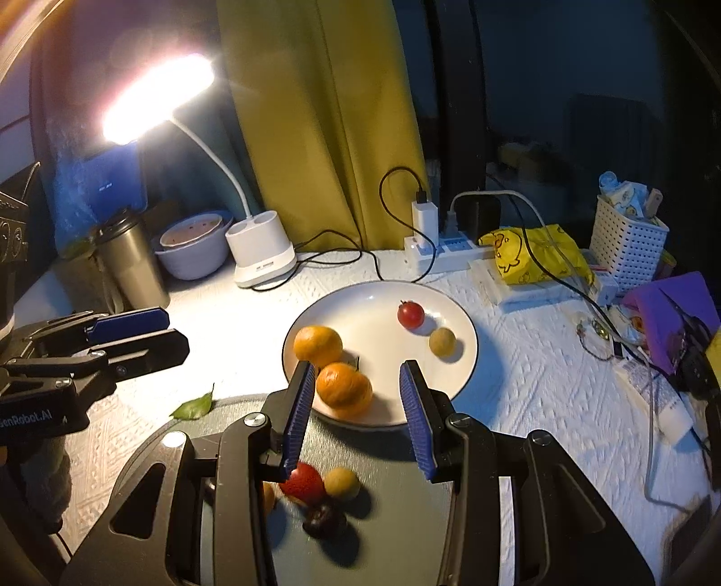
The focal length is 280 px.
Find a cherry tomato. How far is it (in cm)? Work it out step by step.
Location: (411, 316)
Endpoints: (410, 301), (410, 329)
Apparent span = 329 − 301 = 28 px
Actual span ≈ 2.8 cm
Depth = focal length × actual span / apparent span = 280 × 2.8 / 28 = 28.0 cm
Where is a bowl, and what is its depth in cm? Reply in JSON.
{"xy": [191, 261], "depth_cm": 38.2}
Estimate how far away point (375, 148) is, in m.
0.336
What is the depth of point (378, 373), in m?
0.245
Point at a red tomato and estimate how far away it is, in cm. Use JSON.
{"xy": [306, 487], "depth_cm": 14.6}
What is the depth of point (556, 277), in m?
0.244
